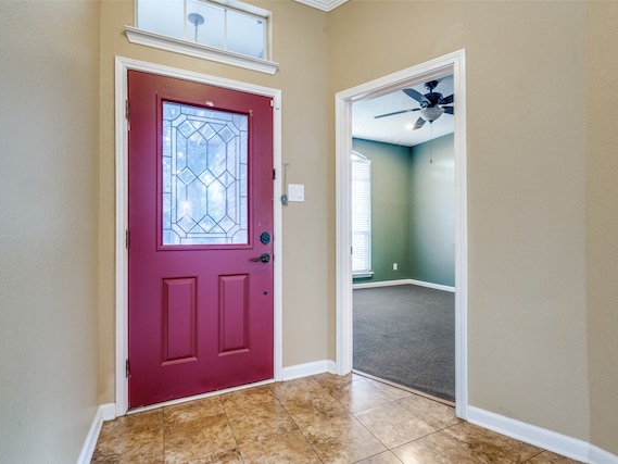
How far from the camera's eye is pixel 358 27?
2.50 m

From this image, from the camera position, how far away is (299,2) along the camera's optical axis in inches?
100

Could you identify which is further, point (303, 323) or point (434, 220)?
point (434, 220)

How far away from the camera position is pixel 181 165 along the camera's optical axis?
215cm

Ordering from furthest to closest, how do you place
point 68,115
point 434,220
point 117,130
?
point 434,220
point 117,130
point 68,115

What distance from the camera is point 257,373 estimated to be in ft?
7.84

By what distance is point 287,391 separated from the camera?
7.56ft

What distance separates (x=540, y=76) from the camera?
1712 millimetres

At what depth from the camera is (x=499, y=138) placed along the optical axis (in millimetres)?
1842

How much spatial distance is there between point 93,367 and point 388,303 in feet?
13.3

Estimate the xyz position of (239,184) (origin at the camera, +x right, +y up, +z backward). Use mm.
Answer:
(-480, 330, -2327)

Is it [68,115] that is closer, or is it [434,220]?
[68,115]

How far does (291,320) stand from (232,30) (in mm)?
2110

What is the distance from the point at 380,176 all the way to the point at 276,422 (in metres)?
5.31

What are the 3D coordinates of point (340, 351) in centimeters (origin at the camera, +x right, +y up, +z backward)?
(24, -91, -257)

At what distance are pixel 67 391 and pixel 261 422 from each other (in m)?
1.03

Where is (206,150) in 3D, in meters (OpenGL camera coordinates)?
(-0.67, 0.54, -2.22)

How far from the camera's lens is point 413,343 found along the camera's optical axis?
3.31 meters

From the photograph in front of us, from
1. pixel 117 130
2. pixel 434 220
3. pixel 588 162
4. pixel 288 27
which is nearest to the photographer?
pixel 588 162

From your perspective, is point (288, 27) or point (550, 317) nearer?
point (550, 317)

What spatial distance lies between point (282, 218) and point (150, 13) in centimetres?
156

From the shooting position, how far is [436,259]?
6.33m

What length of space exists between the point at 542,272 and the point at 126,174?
7.67ft
